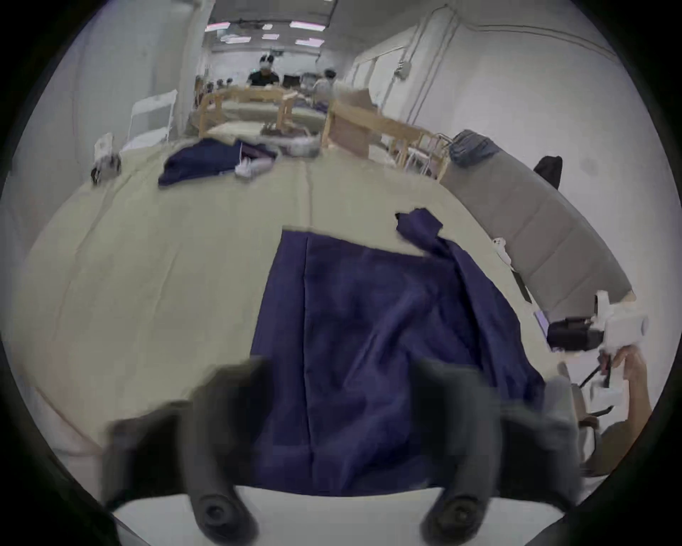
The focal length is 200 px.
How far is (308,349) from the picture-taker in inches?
10.62

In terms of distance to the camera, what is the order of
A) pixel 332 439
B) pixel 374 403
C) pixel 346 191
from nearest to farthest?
pixel 332 439, pixel 374 403, pixel 346 191

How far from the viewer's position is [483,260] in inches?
24.12

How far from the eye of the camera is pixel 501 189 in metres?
0.68

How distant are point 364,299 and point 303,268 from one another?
12.4 cm

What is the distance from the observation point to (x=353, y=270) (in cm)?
39.5

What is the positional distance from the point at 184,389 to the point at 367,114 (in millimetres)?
1135

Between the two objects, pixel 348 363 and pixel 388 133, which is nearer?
pixel 348 363

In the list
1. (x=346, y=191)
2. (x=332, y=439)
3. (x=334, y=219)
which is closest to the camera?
(x=332, y=439)

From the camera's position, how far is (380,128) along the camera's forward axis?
79.8cm

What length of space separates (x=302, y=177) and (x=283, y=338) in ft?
1.88

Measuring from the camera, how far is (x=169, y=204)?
39.9 centimetres

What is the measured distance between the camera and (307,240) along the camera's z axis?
0.42 metres

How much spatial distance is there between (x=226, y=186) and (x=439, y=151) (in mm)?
2842

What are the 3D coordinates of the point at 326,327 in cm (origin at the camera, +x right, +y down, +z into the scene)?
(-2.3, 8.2, 30.1)

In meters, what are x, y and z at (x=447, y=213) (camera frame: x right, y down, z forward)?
(0.473, -0.272, 0.799)

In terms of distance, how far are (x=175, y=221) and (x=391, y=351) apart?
0.54 m

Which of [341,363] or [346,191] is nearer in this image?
[341,363]

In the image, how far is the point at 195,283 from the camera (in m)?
0.29

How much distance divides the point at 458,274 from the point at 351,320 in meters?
0.31

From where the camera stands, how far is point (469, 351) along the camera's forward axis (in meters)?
0.34

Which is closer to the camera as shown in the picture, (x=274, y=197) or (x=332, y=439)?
(x=332, y=439)

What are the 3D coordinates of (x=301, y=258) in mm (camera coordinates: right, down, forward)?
(-77, -29, 384)
